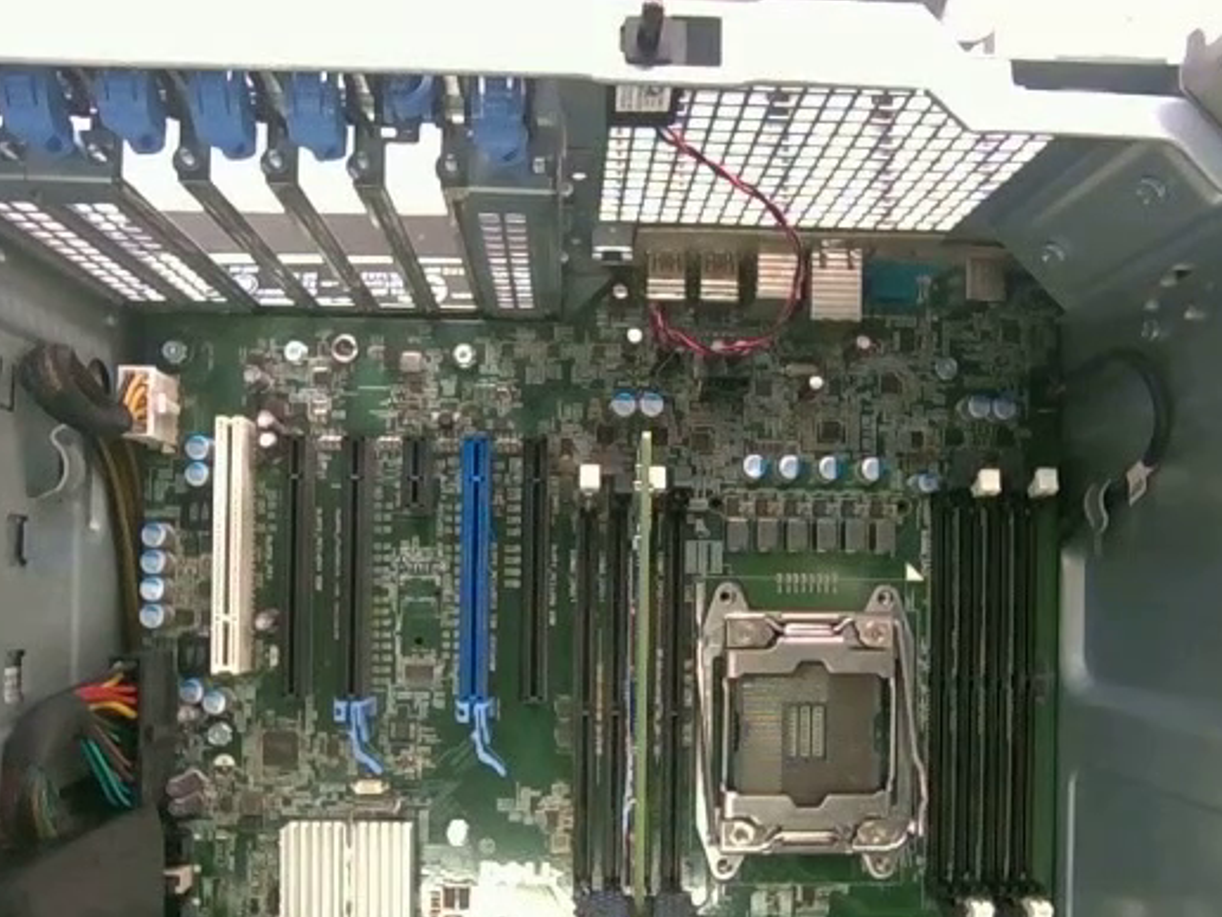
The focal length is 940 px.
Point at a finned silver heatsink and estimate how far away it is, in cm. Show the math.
Location: (346, 870)
Edges: (280, 887), (413, 887)
Size in pixels = 413 − 280 = 133 px
True size ≈ 4.5 cm
Depth = focal length × true size ÷ size in pixels = 940 × 4.5 ÷ 133 = 31.8 cm
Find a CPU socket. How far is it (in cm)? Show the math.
Location: (811, 759)
Edges: (809, 613), (812, 852)
Size in pixels = √((812 − 809)² + (852 − 613)²) = 239 px
True size ≈ 8.3 cm
Depth = focal length × true size ÷ size in pixels = 940 × 8.3 ÷ 239 = 32.6 cm
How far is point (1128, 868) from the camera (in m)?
0.291
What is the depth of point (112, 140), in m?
0.212
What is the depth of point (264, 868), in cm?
32.1
